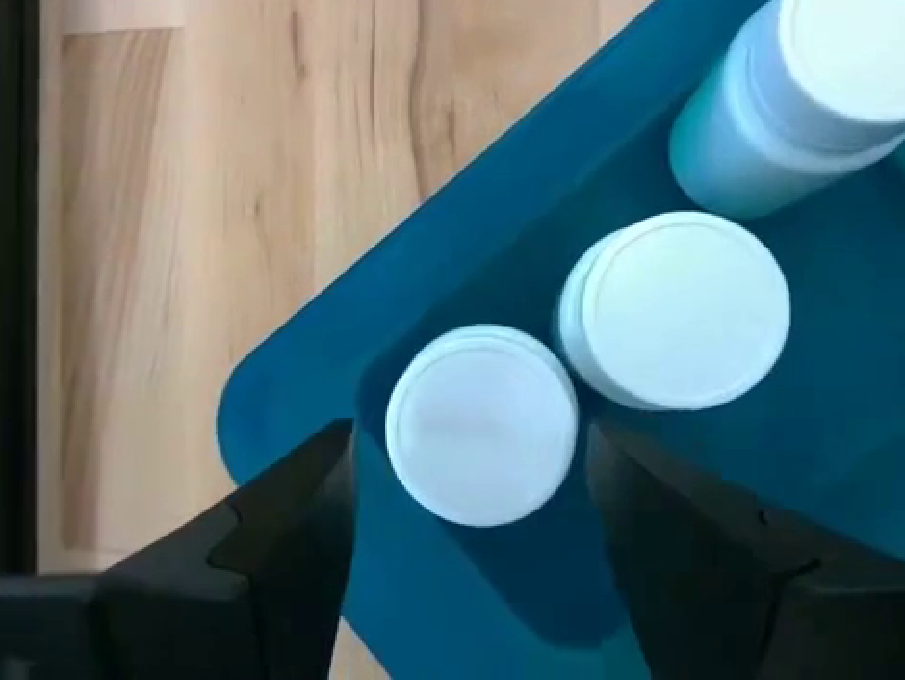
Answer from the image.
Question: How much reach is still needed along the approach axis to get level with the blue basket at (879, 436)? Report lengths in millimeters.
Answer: 57 millimeters along the approach axis.

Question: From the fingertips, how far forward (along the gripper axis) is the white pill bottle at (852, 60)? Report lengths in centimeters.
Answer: The white pill bottle at (852, 60) is 2.1 centimeters ahead.

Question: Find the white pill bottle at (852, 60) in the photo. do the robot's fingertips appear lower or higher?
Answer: In the photo, the robot's fingertips appear lower than the white pill bottle at (852, 60).

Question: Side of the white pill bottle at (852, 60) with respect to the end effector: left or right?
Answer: My answer: right.

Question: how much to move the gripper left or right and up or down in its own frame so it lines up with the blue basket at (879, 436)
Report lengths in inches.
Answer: The alignment correction needed for the blue basket at (879, 436) in the gripper's frame is 4.7 inches right and 1.1 inches down.

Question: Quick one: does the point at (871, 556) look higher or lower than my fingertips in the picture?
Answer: The point at (871, 556) is lower in the picture.

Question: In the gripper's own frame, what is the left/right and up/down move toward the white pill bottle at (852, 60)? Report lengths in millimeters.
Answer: The in-plane displacement from the gripper axis to the white pill bottle at (852, 60) amounts to 65 millimeters right and 64 millimeters up.

